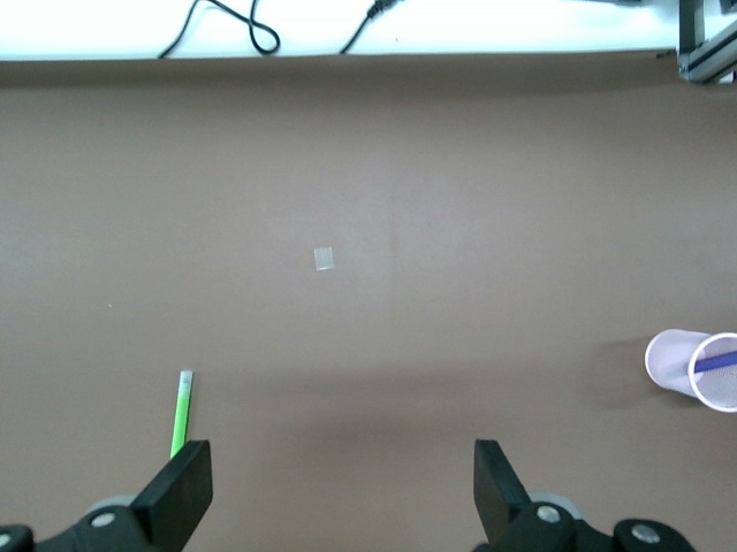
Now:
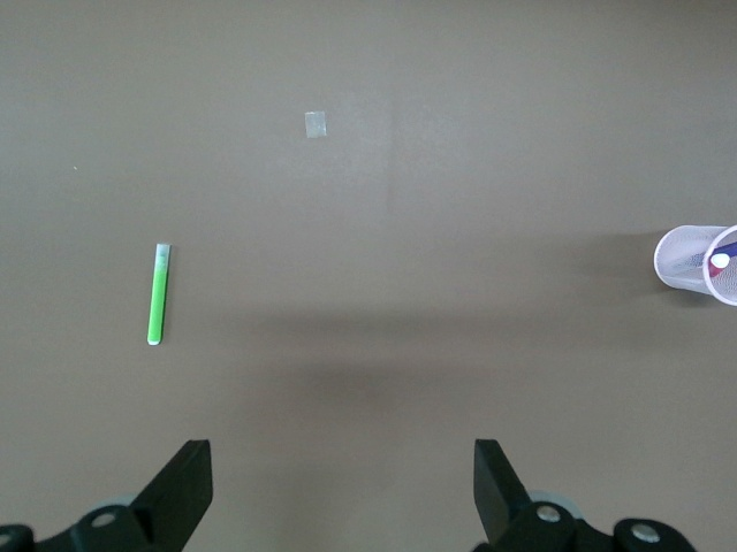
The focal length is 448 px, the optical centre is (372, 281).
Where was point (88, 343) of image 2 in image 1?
[113, 469]
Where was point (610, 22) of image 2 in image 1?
[576, 159]
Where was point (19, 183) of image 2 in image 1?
[59, 321]
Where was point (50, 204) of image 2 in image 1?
[85, 338]
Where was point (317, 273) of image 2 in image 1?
[329, 391]
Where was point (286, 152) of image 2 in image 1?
[298, 283]
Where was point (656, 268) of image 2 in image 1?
[648, 370]
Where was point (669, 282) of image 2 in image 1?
[662, 383]
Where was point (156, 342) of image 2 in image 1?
hidden
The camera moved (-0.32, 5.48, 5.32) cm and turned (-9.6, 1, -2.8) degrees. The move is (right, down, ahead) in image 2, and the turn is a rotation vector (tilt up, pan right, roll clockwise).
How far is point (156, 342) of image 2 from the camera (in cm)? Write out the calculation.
In image 1: hidden, so can't triangulate
Depth ≈ 58.0 cm
